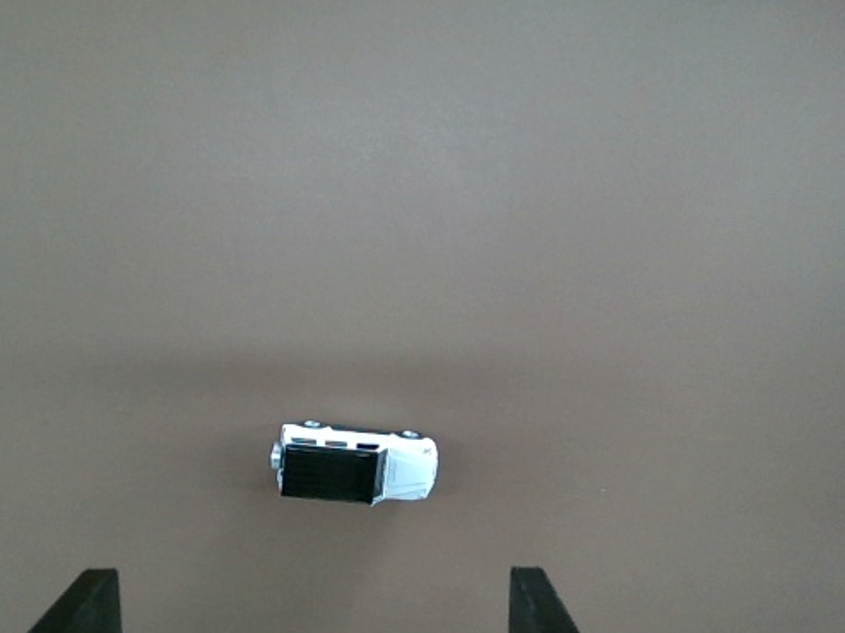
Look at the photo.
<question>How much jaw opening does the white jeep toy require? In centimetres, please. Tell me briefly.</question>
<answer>About 5.4 cm across.</answer>
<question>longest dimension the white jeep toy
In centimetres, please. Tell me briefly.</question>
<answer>12.9 cm.</answer>
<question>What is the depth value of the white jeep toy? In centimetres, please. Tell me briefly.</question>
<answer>49.8 cm.</answer>
